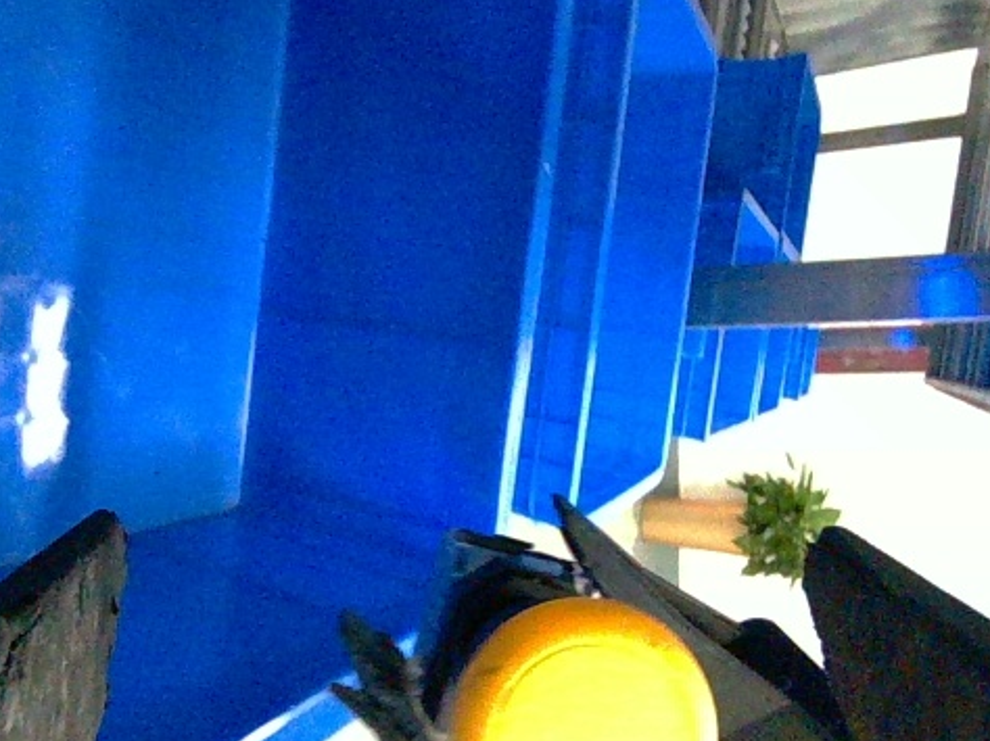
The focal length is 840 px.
Q: Would the gripper have to move left or right to meet the yellow button at x=583, y=710?
A: Right.
Q: To center the gripper's aim on the yellow button at x=583, y=710, which vertical direction in the camera picture?
A: Down from the camera's view.
